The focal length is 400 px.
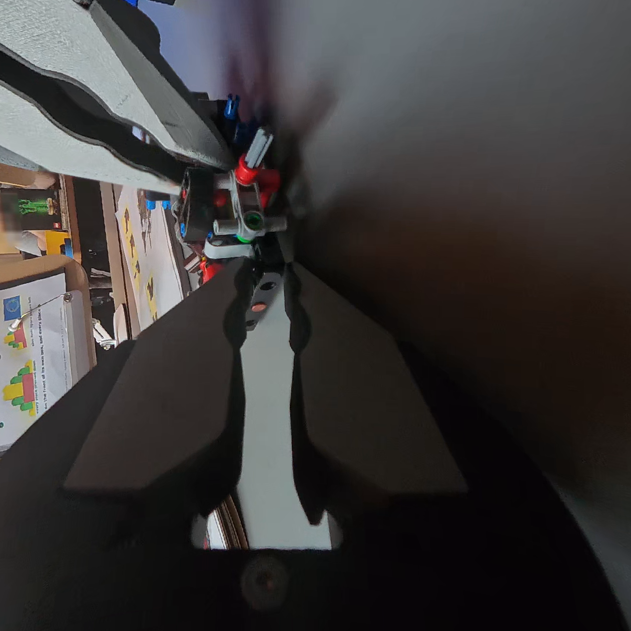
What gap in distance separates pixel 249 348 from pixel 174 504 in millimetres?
134

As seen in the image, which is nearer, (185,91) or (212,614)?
(212,614)

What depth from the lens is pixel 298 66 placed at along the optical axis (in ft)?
0.452

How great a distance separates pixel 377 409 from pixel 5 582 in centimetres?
6.3

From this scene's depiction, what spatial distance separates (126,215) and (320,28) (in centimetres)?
38.2

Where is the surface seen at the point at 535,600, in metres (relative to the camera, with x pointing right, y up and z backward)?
(0.027, -0.036, -0.057)

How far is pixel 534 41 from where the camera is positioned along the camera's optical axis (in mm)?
77

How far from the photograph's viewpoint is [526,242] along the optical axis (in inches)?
3.26

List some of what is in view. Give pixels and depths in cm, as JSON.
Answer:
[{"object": "model", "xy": [242, 196], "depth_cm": 12.9}]

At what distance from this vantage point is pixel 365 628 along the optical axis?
4.8 cm

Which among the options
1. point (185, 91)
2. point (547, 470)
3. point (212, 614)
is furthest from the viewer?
point (185, 91)

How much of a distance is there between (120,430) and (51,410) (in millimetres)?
15

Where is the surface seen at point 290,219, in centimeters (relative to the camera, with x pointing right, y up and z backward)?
(-1.1, 3.7, -15.2)

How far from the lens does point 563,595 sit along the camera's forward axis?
2.28 inches

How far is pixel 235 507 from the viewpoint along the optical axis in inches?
9.14

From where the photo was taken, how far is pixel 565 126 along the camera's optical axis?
2.96 inches

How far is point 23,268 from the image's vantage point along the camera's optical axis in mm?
508
